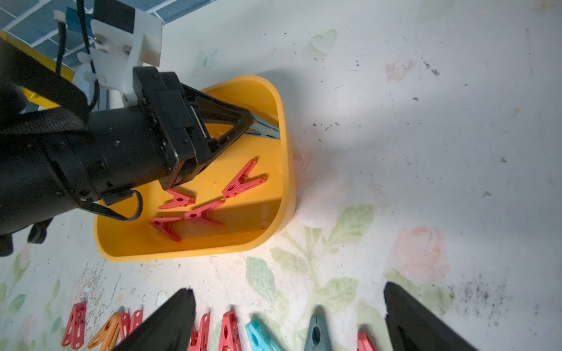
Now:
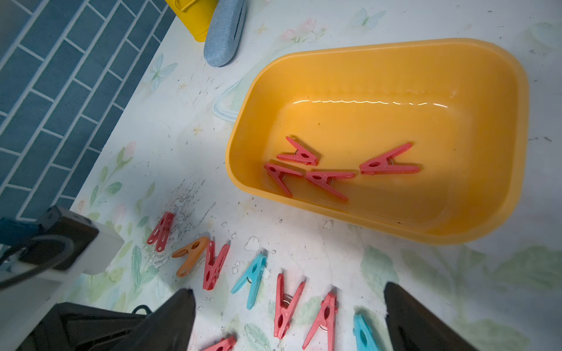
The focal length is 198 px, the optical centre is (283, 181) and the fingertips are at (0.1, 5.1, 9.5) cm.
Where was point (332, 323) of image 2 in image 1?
[231, 339]
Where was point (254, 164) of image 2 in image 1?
[140, 224]
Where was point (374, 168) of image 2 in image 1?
[233, 190]
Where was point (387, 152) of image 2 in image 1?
[239, 173]
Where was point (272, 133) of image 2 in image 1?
[152, 188]
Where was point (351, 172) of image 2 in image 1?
[217, 200]
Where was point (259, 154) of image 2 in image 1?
[143, 213]
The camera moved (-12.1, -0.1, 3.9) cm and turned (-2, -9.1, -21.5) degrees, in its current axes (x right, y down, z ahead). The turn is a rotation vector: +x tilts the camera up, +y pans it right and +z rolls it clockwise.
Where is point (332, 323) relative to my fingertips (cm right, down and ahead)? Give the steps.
Match in image 1: (231, 339)
Lens distortion: small
With the camera's turn undone = (231, 339) rotated by (2, 9.1, 21.5) degrees = (215, 299)
Shift in x = 215 - 332 = -117 px
Pixels from centre = 215 - 283 = -68 px
Depth = (focal length * move right - pixels from centre * move ahead) / shift = (198 * (-12.1) - (-68) * 3.9) / (-117) = (-2395.8 - (-265.2)) / (-117) = -2130.6 / (-117) = 18.2 cm
Right of the camera ≈ 4.5 cm
Down from the camera ≈ 12.1 cm
From the fingertips = (right, down, depth) - fingertips = (4.5, 12.1, 18.2) - (0.1, 5.1, 9.5) = (4.4, 7.0, 8.7) cm
Would the fingertips close on that exact spot? no
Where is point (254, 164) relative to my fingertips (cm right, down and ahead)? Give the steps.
Match in image 1: (140, 224)
Lens distortion: small
With the camera's turn undone = (140, 224) rotated by (2, 9.1, 21.5) degrees = (179, 169)
Shift in x = 179 - 254 = -75 px
Pixels from centre = 179 - 283 = -104 px
Depth = (focal length * move right - pixels from centre * move ahead) / shift = (198 * (-12.1) - (-104) * 3.9) / (-75) = (-2395.8 - (-405.6)) / (-75) = -1990.2 / (-75) = 26.5 cm
Right of the camera = (x - centre x) * depth / focal length = (254 - 283) * 26.5 / 198 = -3.9 cm
Down from the camera = (y - centre y) * depth / focal length = (164 - 181) * 26.5 / 198 = -2.3 cm
From the fingertips = (right, down, depth) - fingertips = (-3.9, -2.3, 26.5) - (0.1, 5.1, 9.5) = (-4.0, -7.4, 17.0) cm
Would the fingertips close on that exact spot? no
